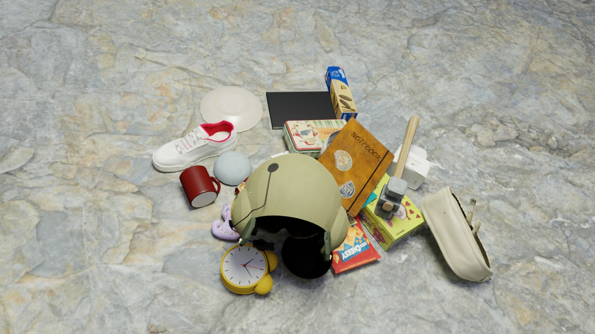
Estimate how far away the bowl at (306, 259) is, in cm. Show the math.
Endpoints: (282, 260), (331, 260)
True span ≈ 12.0 cm
Apparent span = 331 - 282 = 49 px
Focal length ≈ 430 px
Depth = focal length * true span / apparent span = 430 * 12.0 / 49 = 105.3 cm
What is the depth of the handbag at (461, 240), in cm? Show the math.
Endpoints: (448, 186), (471, 281)
True span ≈ 24.9 cm
Apparent span = sqrt((471 - 448)^2 + (281 - 186)^2) = 98 px
Depth = focal length * true span / apparent span = 430 * 24.9 / 98 = 109.3 cm
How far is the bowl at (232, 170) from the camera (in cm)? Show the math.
Endpoints: (213, 168), (252, 168)
True span ≈ 10.6 cm
Apparent span = 252 - 213 = 39 px
Depth = focal length * true span / apparent span = 430 * 10.6 / 39 = 116.9 cm
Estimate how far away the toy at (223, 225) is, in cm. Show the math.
Endpoints: (226, 203), (226, 240)
True span ≈ 9.2 cm
Apparent span = 240 - 203 = 37 px
Depth = focal length * true span / apparent span = 430 * 9.2 / 37 = 106.9 cm
